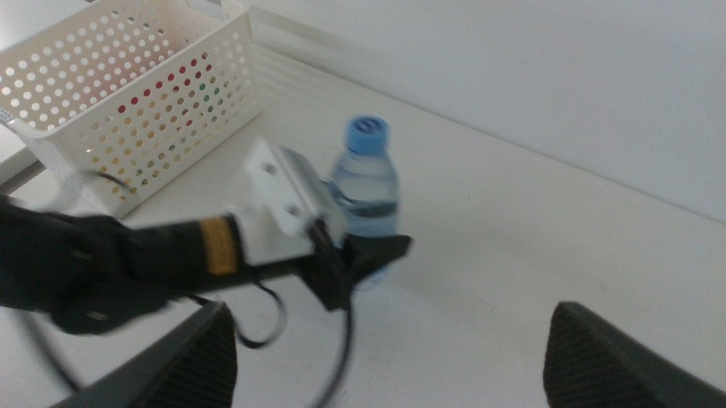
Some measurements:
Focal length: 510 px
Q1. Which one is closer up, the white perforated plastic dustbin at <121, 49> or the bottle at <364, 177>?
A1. The bottle, I think.

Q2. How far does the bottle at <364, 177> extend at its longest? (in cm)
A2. around 8.8 centimetres

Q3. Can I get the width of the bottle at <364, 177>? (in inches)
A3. 2.0 inches

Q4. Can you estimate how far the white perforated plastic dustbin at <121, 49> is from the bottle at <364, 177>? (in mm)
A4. About 460 millimetres apart.

